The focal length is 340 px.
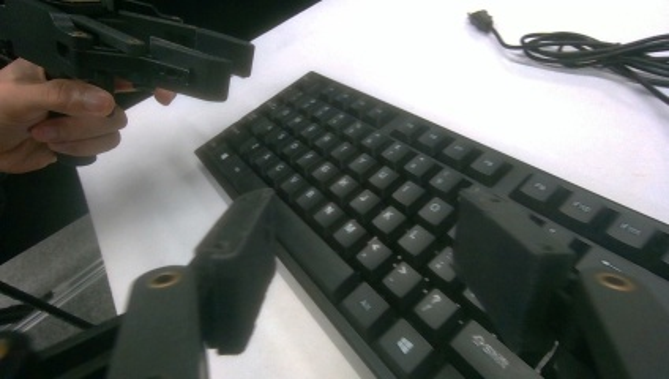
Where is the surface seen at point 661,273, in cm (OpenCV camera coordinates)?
(12.3, 3.2, 12.9)

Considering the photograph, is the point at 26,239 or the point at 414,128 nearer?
the point at 414,128

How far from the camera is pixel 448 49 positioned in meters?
0.314

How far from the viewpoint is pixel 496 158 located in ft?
0.600

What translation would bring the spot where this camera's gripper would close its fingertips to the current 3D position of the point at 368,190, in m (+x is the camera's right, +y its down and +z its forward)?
(0.011, -0.006, 0.082)

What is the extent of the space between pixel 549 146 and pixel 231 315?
0.701ft

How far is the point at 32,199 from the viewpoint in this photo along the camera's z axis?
1.107 metres

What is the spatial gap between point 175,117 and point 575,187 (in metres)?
0.357

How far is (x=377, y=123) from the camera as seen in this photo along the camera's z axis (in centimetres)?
23.3

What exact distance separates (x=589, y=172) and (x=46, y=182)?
4.665ft

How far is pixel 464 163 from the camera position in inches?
7.44

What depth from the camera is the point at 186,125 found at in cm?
34.7

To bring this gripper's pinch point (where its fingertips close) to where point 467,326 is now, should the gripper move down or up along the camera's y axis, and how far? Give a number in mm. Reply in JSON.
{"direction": "down", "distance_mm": 47}

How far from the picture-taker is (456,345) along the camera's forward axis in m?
0.130

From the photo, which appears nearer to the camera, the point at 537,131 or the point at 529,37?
the point at 537,131

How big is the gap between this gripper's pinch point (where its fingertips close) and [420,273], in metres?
0.064

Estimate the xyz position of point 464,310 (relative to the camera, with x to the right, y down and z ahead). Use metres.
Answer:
(0.054, 0.050, 0.142)

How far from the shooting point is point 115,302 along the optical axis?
216mm

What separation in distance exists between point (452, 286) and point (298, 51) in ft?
1.111

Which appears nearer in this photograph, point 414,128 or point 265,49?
point 414,128

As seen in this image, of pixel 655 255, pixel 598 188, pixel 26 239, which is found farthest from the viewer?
pixel 26 239

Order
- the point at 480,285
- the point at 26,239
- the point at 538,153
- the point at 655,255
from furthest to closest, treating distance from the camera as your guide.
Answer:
the point at 26,239 → the point at 538,153 → the point at 655,255 → the point at 480,285

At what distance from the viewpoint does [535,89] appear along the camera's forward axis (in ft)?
0.811

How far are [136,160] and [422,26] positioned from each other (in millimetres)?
319

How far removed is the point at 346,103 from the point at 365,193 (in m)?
0.095

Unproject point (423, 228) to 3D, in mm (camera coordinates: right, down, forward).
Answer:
(44, 19, 167)

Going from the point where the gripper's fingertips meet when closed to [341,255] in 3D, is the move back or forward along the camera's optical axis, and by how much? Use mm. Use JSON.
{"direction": "forward", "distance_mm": 65}
